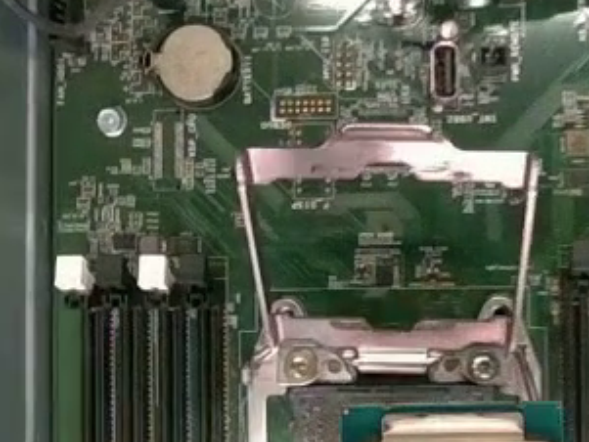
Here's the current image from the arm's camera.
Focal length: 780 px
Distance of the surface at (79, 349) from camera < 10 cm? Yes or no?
no
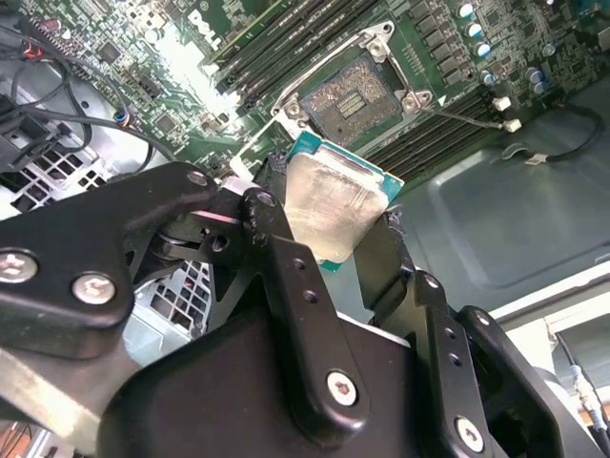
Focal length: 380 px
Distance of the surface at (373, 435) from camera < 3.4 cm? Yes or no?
no
